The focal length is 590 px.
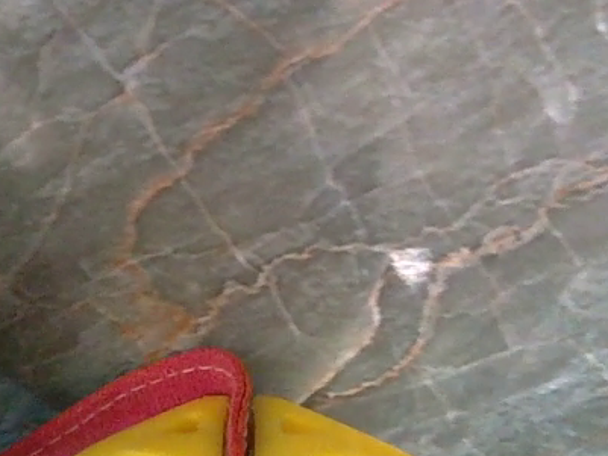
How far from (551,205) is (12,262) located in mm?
79

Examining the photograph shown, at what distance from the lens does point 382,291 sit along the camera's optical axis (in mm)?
92

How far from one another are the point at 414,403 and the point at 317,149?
1.83 inches

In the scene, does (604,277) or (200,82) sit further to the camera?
(604,277)

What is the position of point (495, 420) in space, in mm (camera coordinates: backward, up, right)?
(-104, -32, 32)

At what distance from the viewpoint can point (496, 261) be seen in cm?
9.3

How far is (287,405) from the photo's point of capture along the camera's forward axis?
90 mm

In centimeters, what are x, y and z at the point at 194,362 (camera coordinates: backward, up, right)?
(-8.9, -2.0, -1.7)

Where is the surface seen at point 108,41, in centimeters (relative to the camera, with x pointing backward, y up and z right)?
(-7.3, 2.4, -2.5)

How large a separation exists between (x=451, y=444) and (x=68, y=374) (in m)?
0.064

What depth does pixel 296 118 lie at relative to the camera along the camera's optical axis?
80mm

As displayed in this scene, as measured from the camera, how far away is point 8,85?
7.2cm

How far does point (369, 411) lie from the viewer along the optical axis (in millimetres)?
99

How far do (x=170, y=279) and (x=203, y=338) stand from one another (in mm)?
11

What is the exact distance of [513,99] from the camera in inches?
3.30

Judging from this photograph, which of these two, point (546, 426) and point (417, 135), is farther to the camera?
point (546, 426)

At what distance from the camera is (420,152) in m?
0.085

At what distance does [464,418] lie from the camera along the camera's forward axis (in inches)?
4.05

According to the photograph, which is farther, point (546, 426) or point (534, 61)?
point (546, 426)

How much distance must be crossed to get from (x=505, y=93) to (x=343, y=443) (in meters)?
0.052

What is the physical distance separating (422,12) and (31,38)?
50 millimetres
